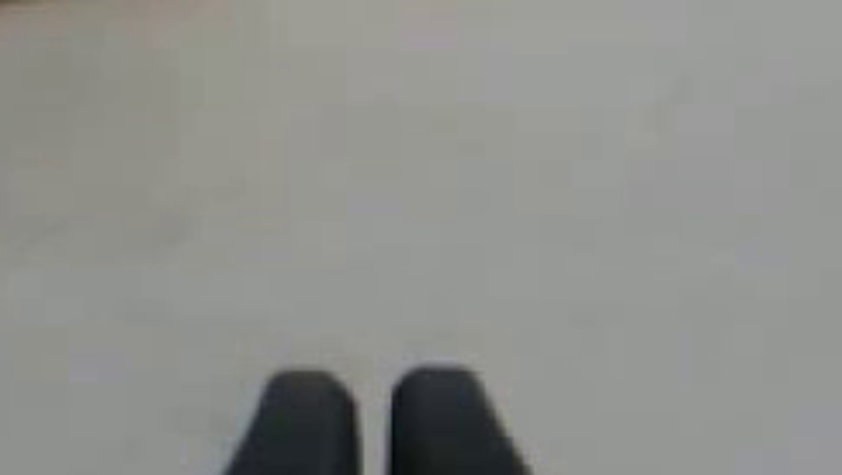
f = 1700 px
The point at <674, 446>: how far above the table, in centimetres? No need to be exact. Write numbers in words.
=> Zero centimetres.
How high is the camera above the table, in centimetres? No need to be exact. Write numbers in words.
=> Twenty-seven centimetres.
